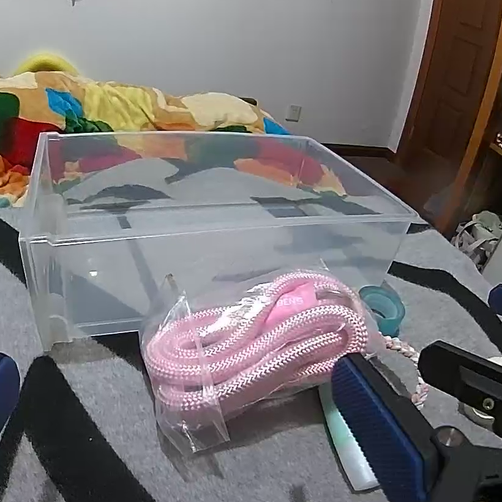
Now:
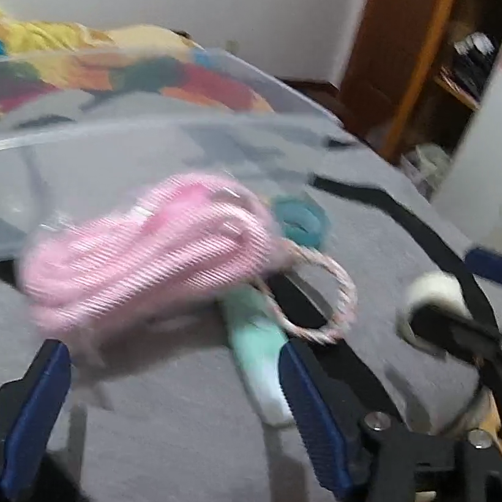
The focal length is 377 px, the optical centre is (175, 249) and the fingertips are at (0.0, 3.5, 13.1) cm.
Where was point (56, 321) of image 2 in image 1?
[185, 402]
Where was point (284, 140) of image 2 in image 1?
[367, 229]
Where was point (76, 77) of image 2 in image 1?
[157, 146]
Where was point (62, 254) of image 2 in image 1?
[189, 342]
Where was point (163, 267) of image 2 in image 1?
[281, 358]
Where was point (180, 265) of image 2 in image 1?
[296, 357]
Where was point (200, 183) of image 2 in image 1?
[307, 280]
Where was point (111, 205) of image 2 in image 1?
[219, 290]
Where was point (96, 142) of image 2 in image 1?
[212, 236]
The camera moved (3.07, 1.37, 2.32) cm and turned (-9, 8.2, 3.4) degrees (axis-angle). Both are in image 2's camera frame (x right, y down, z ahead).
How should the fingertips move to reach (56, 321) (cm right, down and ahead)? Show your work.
Match in image 1: (185, 402)
Lens distortion: too large to triangulate
Estimated depth ≈ 13.4 cm
Right of the camera ≈ -4.5 cm
Down from the camera ≈ 2.7 cm
From the fingertips = (right, down, depth) − fingertips = (-4.5, 2.7, 13.4) − (0.0, 3.5, 13.1) = (-4.5, -0.8, 0.3) cm
If I closed now, would that point be between the fingertips? maybe
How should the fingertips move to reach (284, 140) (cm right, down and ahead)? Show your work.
Match in image 1: (367, 229)
Lens distortion: too large to triangulate
Estimated depth ≈ 21.5 cm
Right of the camera ≈ 6.6 cm
Down from the camera ≈ -6.6 cm
From the fingertips = (right, down, depth) − fingertips = (6.6, -6.6, 21.5) − (0.0, 3.5, 13.1) = (6.6, -10.1, 8.4) cm
If I closed now, would that point be between the fingertips? no
